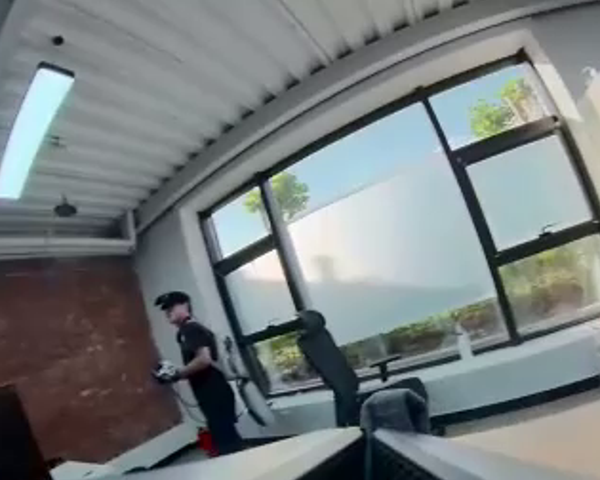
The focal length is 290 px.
distance from camera to the surface at 599,261 (feet)? Just the number. -> 4.5
Identify the one closer to the camera: the surface at 372,267 or the surface at 231,231. -> surface at 372,267
The surface at 412,256 closer than 4 feet to the lens? Return a boolean. -> False
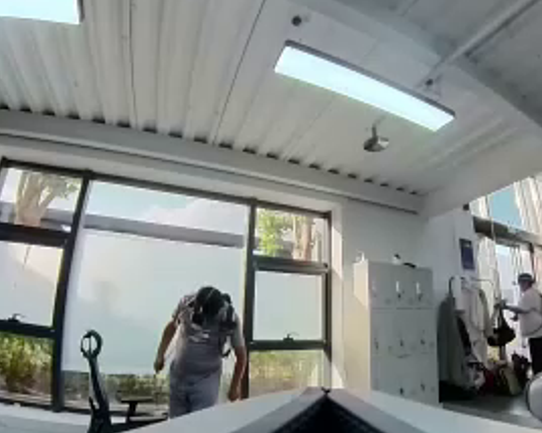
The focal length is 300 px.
distance from camera to the surface at 326,128 (feet)? Just the number. -> 8.4
Identify the one closer to the camera: the surface at 87,367 or the surface at 456,306. -> surface at 87,367
The surface at 122,288 closer than 3.6 feet to the lens? Return a boolean. -> False
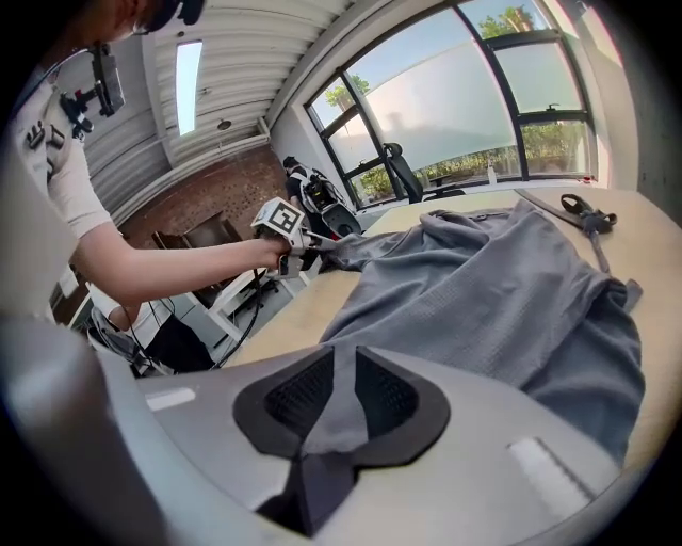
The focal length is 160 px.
distance from camera to the surface at 409,294 (feet)? Just the number. -> 0.8
Identify the one closer to the camera: the surface at 474,159 or the surface at 405,290. -> surface at 405,290
The surface at 437,332 closer than 0.9 feet to the lens? Return a boolean. -> True
